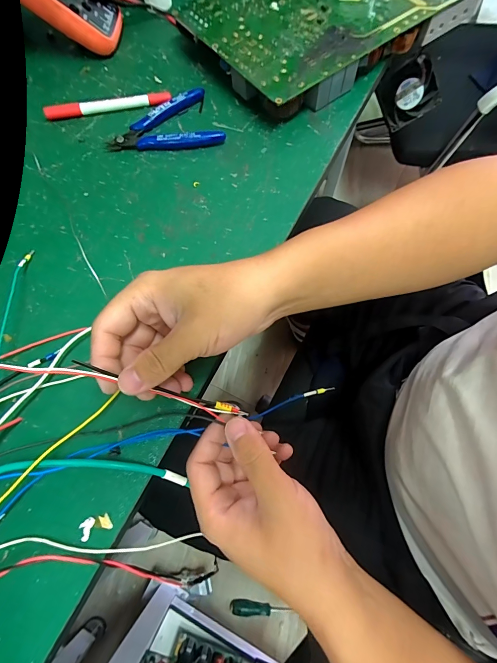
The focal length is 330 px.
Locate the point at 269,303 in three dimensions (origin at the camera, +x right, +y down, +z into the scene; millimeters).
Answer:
(14, -18, 218)

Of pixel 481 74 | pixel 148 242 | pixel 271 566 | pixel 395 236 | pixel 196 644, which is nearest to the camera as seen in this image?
pixel 271 566

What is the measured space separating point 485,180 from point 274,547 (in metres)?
0.29

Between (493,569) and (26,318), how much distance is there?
41.6cm

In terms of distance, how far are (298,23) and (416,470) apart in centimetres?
48.6

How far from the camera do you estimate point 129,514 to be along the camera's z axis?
0.793 feet

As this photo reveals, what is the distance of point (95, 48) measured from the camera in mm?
399

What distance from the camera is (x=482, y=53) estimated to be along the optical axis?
2.765 ft

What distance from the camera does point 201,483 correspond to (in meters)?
0.23

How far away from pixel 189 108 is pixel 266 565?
43.7cm

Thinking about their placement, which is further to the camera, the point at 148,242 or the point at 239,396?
the point at 239,396

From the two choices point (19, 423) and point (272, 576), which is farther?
point (19, 423)

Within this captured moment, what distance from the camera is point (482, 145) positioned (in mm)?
786

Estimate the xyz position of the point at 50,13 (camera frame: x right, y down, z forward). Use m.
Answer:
(-0.219, -0.351, 0.365)

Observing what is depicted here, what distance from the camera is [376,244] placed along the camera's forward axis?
237 mm

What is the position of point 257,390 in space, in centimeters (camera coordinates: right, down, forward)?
(2.9, 18.5, 103.5)

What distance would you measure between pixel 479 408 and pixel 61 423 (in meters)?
0.34

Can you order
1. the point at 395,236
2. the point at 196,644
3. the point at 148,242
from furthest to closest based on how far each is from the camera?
the point at 196,644 > the point at 148,242 > the point at 395,236

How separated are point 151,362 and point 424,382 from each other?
29.0 cm

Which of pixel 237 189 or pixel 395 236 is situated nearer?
pixel 395 236

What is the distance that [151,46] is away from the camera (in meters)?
0.41

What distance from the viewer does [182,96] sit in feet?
1.20

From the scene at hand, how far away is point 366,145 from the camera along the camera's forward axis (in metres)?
1.36
